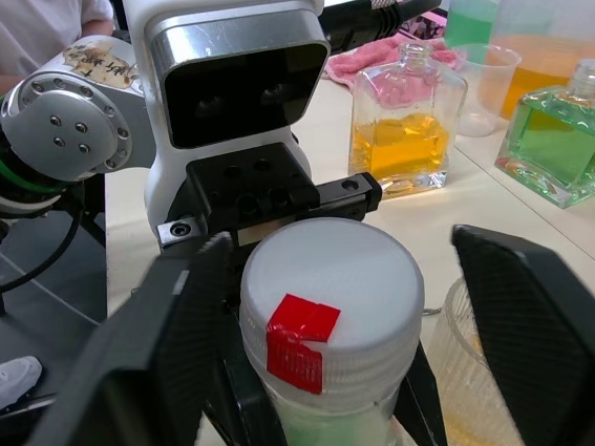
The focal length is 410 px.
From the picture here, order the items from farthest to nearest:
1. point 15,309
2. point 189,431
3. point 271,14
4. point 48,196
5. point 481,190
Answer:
point 15,309 → point 481,190 → point 48,196 → point 271,14 → point 189,431

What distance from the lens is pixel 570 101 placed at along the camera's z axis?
0.375m

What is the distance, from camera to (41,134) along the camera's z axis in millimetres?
196

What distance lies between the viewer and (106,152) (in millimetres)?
203

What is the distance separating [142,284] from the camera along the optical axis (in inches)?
2.85

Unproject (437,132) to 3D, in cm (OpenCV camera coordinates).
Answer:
(13.0, -8.4, 37.7)

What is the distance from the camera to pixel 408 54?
0.359 metres

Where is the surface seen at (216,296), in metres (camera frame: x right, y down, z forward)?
(-0.017, 0.016, 0.088)

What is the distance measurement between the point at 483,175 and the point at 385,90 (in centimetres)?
16.7

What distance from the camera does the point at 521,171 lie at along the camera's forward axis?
42.3 cm

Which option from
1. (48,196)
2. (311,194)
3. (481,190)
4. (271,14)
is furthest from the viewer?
(481,190)

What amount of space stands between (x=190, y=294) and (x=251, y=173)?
0.210 feet

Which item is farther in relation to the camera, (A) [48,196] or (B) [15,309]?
(B) [15,309]

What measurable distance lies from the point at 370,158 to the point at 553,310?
0.327 meters

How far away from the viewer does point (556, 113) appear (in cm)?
37.7

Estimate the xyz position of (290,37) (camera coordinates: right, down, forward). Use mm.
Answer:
(-2, -43, 94)

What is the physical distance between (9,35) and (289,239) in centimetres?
99.0

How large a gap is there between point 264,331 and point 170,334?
2.1 cm

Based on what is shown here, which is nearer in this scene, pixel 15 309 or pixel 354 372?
pixel 354 372

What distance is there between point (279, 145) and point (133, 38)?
59mm

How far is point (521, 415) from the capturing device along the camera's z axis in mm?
75

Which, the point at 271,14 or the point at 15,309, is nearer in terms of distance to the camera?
the point at 271,14

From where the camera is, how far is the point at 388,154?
0.379 m
